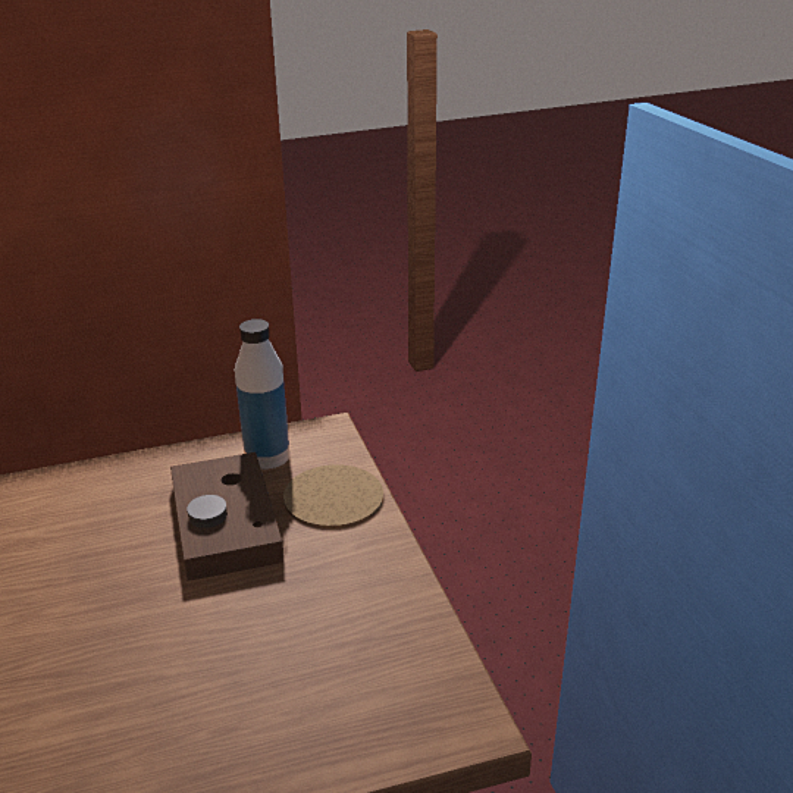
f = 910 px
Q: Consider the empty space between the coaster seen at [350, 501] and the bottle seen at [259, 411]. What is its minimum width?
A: 3 cm
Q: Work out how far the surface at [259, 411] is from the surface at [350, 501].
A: 13 cm
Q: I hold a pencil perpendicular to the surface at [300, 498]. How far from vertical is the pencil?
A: 0 degrees
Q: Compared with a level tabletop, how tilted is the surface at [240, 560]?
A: 90 degrees
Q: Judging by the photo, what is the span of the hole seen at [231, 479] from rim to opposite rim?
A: 2 cm
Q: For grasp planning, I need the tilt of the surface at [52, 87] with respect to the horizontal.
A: 90 degrees
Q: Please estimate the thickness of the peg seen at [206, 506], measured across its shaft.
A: 4 cm
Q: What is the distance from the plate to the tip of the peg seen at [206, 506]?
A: 1 cm
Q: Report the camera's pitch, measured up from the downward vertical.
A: 59 degrees
